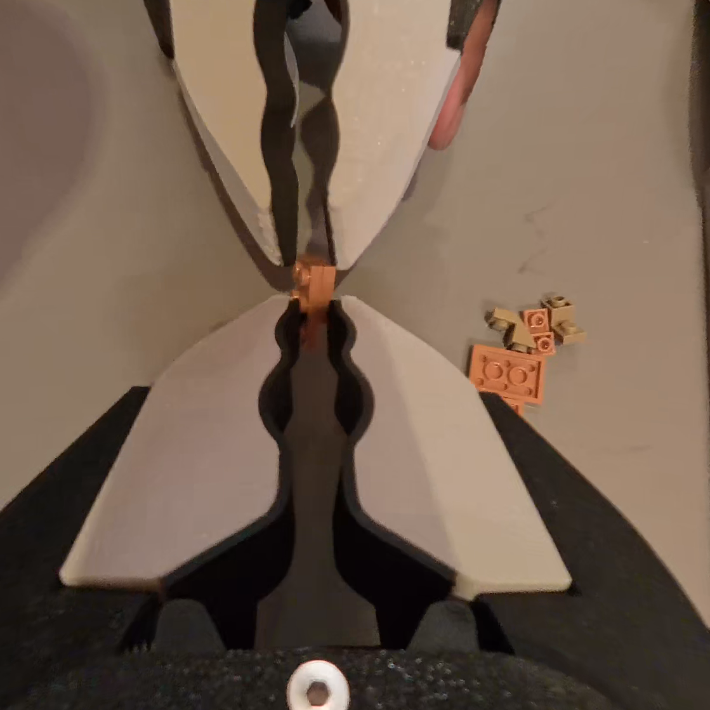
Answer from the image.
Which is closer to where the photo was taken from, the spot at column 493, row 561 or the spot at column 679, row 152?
The spot at column 493, row 561
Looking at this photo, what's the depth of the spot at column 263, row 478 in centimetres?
7.7 centimeters
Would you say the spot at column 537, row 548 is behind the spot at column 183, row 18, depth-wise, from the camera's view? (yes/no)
No
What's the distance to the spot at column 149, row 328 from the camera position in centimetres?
17.6 centimeters
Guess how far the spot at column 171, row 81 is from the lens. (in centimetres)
20.1 centimeters
